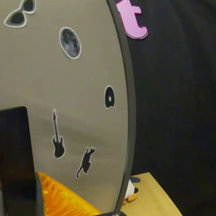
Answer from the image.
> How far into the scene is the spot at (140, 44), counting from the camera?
89.9 centimeters.
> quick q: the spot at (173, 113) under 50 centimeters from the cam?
No.
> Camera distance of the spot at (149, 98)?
93.9 centimeters.
